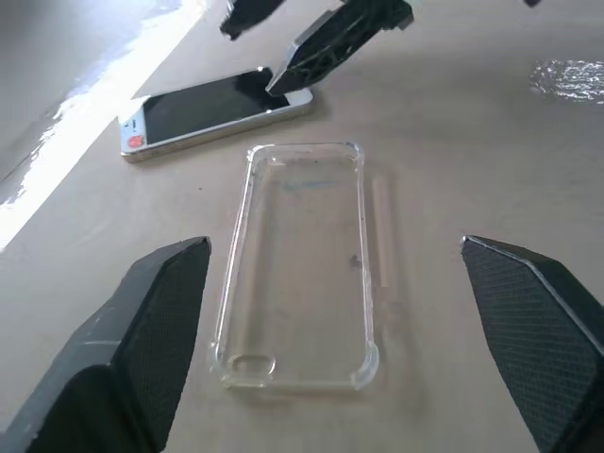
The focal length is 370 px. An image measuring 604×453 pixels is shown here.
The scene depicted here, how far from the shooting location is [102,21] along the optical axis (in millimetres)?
309

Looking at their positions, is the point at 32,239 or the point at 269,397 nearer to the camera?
the point at 269,397

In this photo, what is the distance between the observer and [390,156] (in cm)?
19.4

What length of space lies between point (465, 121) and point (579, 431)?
0.584ft

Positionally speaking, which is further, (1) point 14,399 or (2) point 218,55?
(2) point 218,55

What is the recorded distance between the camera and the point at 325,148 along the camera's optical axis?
0.204 metres

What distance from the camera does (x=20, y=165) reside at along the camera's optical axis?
0.700 ft

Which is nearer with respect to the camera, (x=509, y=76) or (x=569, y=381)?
(x=569, y=381)

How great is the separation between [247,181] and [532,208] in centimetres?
13.6

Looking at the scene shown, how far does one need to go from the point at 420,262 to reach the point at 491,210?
0.044 m

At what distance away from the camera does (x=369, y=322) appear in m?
0.141

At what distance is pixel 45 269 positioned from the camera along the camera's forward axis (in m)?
0.171

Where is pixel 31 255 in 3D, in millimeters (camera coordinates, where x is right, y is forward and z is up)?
(-130, 176, -13)

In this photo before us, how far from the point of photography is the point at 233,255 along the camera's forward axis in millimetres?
168

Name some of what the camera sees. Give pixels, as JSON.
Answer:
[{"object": "clear plastic phone case", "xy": [302, 264]}]

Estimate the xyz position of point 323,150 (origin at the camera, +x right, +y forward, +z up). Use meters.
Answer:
(0.011, 0.203, 0.042)

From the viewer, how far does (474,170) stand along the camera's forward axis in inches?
7.17

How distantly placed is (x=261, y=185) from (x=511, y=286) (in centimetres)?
13.7
